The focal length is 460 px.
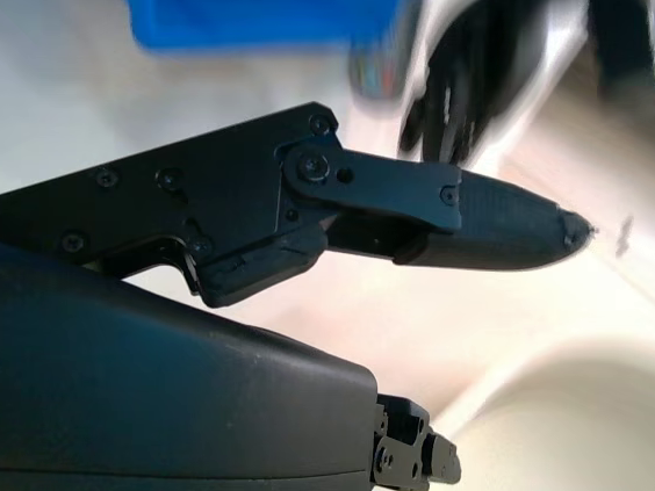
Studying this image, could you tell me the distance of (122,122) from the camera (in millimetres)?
301

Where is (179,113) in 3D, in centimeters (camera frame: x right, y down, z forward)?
(-10.2, -9.1, 32.1)

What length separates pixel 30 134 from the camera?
268 mm

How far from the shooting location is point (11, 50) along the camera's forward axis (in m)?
0.240

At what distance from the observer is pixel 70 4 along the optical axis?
9.52 inches

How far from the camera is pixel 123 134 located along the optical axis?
12.05 inches

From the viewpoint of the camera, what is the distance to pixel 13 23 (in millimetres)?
233

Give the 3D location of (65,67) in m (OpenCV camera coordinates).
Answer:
(-0.146, -0.099, 0.260)

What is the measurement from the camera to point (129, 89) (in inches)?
11.46

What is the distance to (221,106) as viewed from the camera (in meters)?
0.335

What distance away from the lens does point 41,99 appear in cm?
26.2

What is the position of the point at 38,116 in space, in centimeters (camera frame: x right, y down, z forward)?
(-16.4, -7.3, 26.6)
